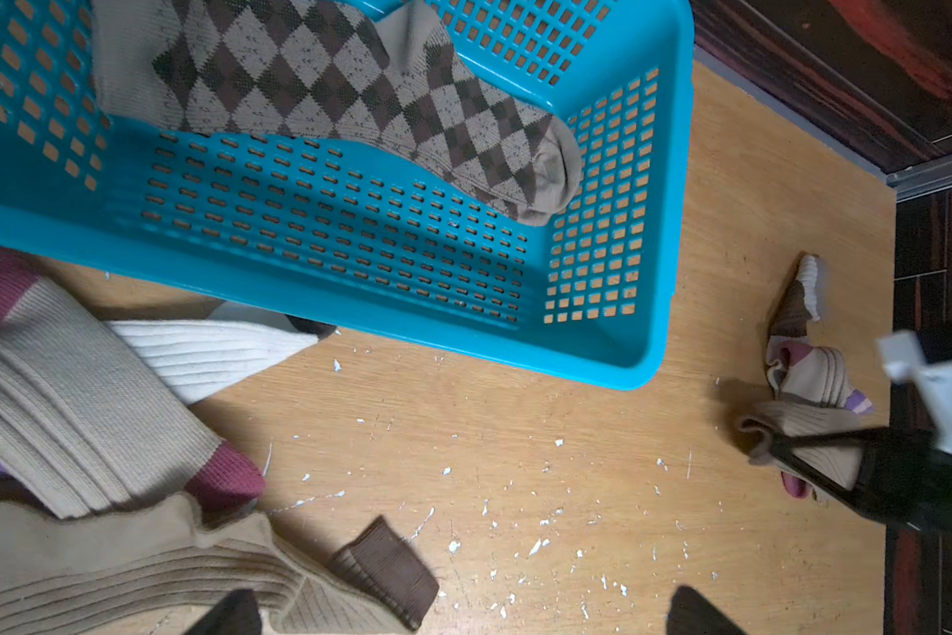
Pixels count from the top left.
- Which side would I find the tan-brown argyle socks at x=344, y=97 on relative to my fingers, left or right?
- Left
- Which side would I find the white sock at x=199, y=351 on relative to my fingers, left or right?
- Left
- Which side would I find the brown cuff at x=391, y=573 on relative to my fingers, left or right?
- Left
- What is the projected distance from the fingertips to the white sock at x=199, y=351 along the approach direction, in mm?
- 158 mm
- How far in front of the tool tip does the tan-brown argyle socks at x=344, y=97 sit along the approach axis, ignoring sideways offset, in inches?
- 10.4 in
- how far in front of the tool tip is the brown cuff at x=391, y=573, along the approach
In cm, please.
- 14.0 cm
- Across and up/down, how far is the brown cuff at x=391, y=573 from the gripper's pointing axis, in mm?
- Left 39 mm; down 168 mm
